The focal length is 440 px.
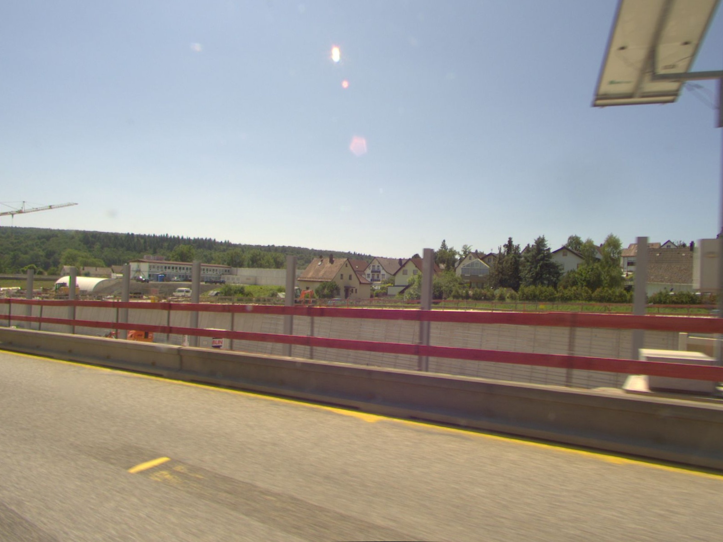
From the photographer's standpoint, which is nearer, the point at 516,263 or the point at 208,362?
the point at 208,362

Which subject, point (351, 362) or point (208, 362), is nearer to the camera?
point (208, 362)

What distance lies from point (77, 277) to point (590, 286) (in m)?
58.3

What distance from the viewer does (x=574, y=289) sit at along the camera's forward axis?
49.9 m

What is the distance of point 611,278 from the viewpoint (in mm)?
62448

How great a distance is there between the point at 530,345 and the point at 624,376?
5.99 meters

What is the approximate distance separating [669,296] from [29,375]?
173ft

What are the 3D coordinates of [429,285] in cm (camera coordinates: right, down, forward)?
(183, 36, 1173)

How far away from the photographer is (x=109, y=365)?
8.76 m

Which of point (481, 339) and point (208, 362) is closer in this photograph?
point (208, 362)

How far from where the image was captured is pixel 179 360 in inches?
297

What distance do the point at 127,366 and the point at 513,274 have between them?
73.2 metres

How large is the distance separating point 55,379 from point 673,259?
225 feet

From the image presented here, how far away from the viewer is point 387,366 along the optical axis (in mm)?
36480

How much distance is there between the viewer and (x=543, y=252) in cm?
6920

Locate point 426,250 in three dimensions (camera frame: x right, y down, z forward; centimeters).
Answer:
(176, -52, 1179)

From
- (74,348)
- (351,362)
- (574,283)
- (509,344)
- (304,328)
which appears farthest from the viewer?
(574,283)

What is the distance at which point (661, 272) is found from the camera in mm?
54989

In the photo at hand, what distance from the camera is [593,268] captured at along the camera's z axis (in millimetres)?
60769

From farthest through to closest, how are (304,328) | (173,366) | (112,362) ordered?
1. (304,328)
2. (112,362)
3. (173,366)

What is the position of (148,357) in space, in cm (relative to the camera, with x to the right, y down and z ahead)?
(-375, 147, 807)

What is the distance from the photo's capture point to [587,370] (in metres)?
28.0

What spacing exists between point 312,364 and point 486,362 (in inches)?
650
